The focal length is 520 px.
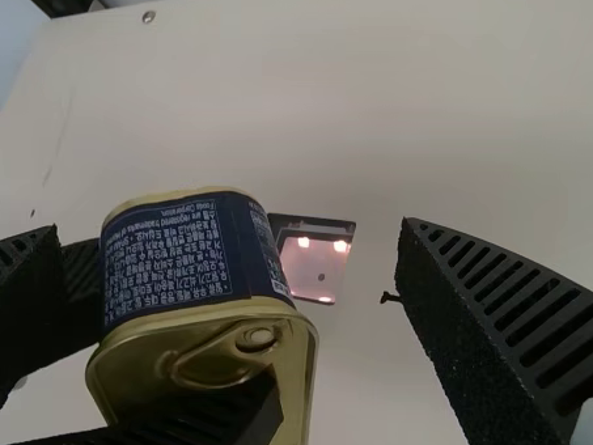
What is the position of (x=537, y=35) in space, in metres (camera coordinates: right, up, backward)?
(0.135, 0.105, -0.301)

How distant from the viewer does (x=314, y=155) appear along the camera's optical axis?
0.333 m

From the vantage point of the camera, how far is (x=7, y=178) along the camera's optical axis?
468 millimetres

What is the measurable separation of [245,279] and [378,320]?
16.6 cm

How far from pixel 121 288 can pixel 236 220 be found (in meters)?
0.033

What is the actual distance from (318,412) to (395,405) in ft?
0.134

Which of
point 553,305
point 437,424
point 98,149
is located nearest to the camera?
point 553,305

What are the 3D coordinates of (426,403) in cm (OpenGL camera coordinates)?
(6.2, -8.7, -24.7)

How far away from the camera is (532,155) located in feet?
0.901

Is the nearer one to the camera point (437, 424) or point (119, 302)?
point (119, 302)

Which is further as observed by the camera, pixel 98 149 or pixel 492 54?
pixel 98 149

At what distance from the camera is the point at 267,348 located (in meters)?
0.124

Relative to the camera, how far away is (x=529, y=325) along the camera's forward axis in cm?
8.3

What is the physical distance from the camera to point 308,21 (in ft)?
1.256

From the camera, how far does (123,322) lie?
11.3 cm

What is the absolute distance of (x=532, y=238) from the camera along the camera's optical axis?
25.8 cm

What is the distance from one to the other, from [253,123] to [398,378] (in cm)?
20.1

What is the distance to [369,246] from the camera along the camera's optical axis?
292 millimetres

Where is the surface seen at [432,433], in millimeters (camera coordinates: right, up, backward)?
(64, -99, -241)

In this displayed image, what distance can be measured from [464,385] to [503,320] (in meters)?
0.015

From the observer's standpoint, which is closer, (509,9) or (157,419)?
(157,419)

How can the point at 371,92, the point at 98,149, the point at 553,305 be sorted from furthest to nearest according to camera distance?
the point at 98,149 > the point at 371,92 > the point at 553,305

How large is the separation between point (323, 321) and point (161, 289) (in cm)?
17.8
